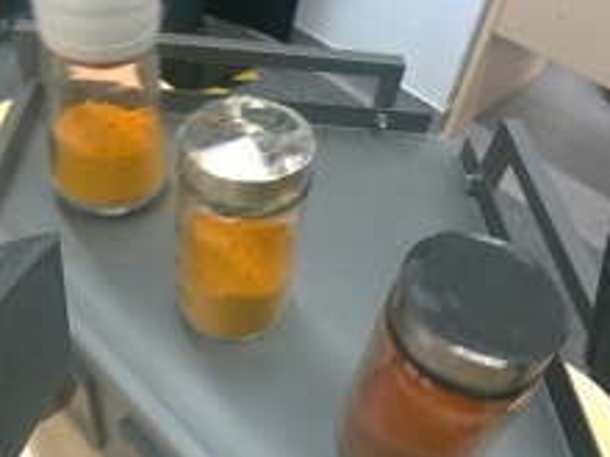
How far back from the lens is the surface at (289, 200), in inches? 10.0 in
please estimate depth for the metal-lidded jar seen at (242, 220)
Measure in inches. 9.8 in
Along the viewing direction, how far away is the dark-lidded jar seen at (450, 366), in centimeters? 19.7 cm
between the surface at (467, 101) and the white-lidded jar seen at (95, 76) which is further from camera the surface at (467, 101)
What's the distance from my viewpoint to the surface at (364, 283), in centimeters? 34.3 cm
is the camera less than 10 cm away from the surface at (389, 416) nope
